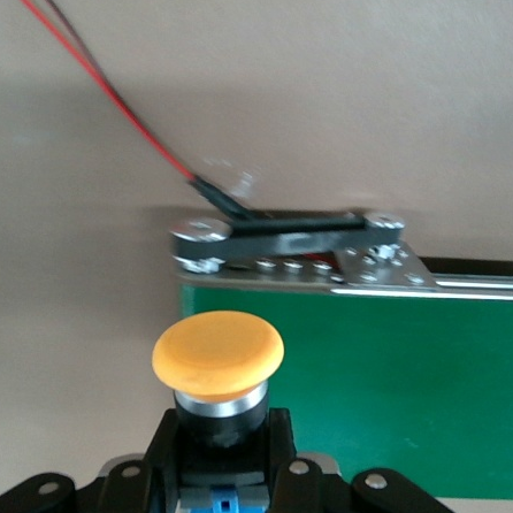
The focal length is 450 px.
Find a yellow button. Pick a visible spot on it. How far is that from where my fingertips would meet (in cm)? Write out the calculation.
Where the fingertips would meet: at (227, 434), depth ~ 16.4 cm
Yellow button: at (214, 353), depth ~ 13.1 cm
Ahead = object depth - fingertip depth = 13.1 - 16.4 = -3.3 cm
Right of the fingertips ~ -0.2 cm
Down from the fingertips ~ -3.7 cm
Straight-line distance = sqrt(ahead**2 + right**2 + down**2) = sqrt((-3.3)**2 + (-0.2)**2 + (-3.7)**2) = 5.0 cm
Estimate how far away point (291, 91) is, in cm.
24.7
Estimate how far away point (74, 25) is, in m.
0.23
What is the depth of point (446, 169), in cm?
26.6
